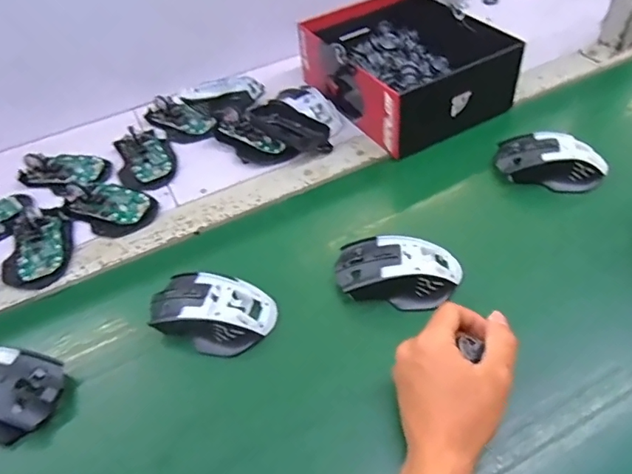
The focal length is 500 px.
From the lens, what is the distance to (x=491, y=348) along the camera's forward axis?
13.52 inches

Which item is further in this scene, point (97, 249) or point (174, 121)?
point (174, 121)

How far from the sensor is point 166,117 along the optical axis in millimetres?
695

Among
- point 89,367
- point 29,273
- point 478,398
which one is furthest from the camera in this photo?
point 29,273

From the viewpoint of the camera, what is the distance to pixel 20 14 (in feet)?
2.57

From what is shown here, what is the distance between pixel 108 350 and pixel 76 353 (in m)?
0.03

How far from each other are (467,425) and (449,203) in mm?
335

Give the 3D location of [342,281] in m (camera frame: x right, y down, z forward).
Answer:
(0.025, 0.042, 0.465)

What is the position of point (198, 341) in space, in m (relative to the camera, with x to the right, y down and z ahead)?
(-0.106, 0.094, 0.449)

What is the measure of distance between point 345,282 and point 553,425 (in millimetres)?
201

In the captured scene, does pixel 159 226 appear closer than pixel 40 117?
Yes

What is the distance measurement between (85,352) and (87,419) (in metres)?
0.06

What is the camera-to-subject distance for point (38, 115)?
84.4 centimetres

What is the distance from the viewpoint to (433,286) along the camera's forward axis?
1.477 feet

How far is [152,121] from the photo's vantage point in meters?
0.70

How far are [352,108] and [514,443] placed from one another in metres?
0.45

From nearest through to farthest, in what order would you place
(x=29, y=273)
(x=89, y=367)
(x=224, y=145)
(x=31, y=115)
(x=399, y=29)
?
(x=89, y=367), (x=29, y=273), (x=224, y=145), (x=399, y=29), (x=31, y=115)

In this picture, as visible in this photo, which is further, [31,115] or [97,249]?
[31,115]

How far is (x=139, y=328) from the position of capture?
0.47m

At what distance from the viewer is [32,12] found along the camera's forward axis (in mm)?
793

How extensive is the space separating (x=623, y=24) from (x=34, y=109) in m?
0.91

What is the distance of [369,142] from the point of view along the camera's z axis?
0.64m

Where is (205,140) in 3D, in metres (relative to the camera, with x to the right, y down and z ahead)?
(-0.143, -0.125, 0.648)
